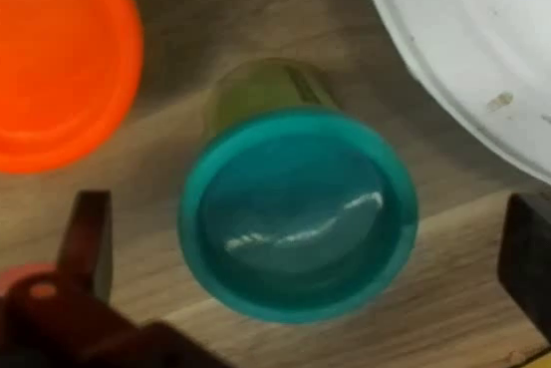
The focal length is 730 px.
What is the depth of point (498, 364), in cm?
23.6
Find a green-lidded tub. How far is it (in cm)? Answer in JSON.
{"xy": [299, 213], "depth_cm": 15.9}
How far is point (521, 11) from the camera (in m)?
0.184
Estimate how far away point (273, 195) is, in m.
0.157
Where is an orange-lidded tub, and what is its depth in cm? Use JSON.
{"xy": [11, 45], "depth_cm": 14.5}
